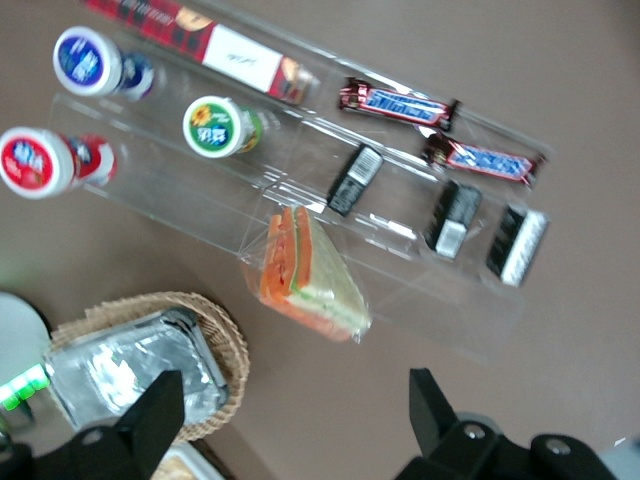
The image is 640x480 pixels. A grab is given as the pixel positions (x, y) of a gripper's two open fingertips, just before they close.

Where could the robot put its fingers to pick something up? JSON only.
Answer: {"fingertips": [[425, 208], [472, 224]]}

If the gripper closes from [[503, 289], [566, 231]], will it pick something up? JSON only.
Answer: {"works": false, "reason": "slips"}

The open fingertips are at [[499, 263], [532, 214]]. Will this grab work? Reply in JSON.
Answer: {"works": false, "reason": "too_narrow"}

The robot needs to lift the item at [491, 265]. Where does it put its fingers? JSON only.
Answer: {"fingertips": [[486, 275], [548, 215]]}

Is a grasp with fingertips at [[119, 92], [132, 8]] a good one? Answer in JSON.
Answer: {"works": false, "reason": "finger_hits_object"}

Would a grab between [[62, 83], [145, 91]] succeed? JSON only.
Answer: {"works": true}

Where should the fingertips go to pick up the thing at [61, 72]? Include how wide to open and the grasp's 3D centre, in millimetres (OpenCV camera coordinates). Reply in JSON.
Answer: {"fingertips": [[97, 108], [109, 26]], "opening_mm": 79, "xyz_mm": [-219, -171, 379]}

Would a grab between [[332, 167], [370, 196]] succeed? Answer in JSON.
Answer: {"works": true}

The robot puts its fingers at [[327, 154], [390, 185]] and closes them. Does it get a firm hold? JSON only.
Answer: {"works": true}

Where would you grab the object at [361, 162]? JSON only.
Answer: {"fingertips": [[332, 165], [374, 191]]}

